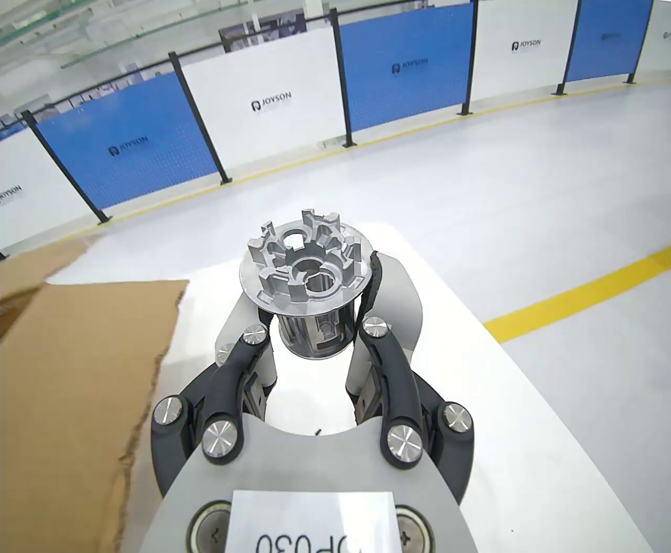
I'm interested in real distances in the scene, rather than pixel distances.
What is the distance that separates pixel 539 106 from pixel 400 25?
1.857m

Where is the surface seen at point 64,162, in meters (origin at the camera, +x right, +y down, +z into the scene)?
(-2.378, -0.994, 2.220)

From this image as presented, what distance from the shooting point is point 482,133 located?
7.435ft

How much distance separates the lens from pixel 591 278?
0.964 metres

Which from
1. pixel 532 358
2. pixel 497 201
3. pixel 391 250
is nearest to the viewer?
pixel 391 250

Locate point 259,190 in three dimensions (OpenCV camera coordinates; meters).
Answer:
(-0.567, -0.714, 2.317)

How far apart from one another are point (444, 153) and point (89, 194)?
3.404m

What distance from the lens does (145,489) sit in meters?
0.227

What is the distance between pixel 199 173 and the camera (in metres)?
2.567

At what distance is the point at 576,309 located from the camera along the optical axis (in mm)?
880

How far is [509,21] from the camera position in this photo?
7.415 ft

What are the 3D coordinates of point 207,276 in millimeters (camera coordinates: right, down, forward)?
(-202, 14, 449)

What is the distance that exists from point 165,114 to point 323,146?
4.931 feet

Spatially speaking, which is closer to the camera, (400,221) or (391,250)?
(391,250)

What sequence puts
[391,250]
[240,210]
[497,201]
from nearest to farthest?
[391,250] → [497,201] → [240,210]

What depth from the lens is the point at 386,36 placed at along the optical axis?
85.29 inches

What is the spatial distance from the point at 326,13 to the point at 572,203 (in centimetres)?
241.3

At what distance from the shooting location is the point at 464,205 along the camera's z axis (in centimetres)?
152.7

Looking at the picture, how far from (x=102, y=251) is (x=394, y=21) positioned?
10.736 feet

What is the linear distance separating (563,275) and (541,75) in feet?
10.742

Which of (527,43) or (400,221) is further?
(527,43)

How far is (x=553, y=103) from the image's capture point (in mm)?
2557

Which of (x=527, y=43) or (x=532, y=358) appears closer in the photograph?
(x=532, y=358)
